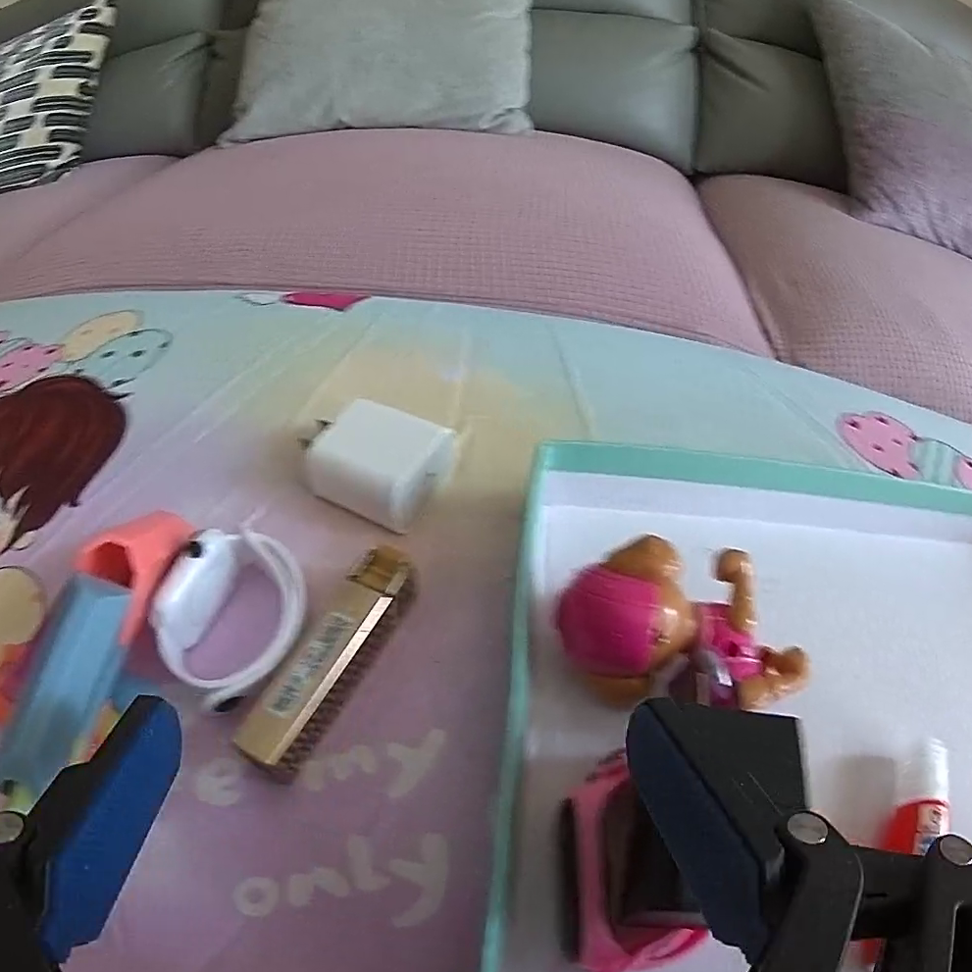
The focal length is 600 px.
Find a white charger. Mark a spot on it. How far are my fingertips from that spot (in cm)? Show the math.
Where the fingertips would meet: at (398, 697), depth: about 13.1 cm
White charger: at (378, 463), depth: about 21.7 cm
Forward = object depth - fingertip depth = 21.7 - 13.1 = 8.6 cm
Right of the fingertips: about -0.7 cm
Down from the fingertips: about -6.3 cm
Total distance = sqrt(forward^2 + right^2 + down^2) = sqrt(8.6^2 + (-0.7)^2 + (-6.3)^2) = 10.7 cm
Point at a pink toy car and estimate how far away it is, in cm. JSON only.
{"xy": [609, 886], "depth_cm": 12.1}
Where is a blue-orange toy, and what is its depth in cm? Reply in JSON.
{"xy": [77, 660], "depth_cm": 14.1}
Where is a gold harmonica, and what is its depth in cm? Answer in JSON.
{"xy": [325, 668], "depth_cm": 17.3}
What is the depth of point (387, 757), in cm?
17.2
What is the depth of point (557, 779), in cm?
16.0
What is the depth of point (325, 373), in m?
0.288
